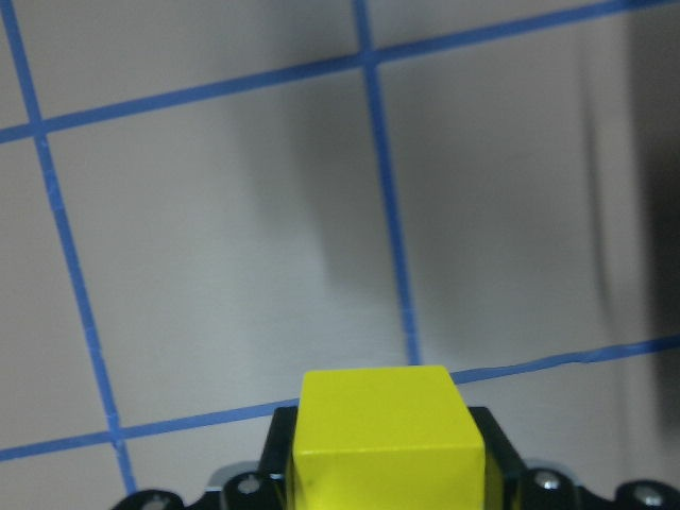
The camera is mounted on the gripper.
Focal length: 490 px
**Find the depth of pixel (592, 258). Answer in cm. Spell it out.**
Thirty-six centimetres

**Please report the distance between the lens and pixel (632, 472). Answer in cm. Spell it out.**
Thirty-eight centimetres

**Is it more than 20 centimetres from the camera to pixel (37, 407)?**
Yep

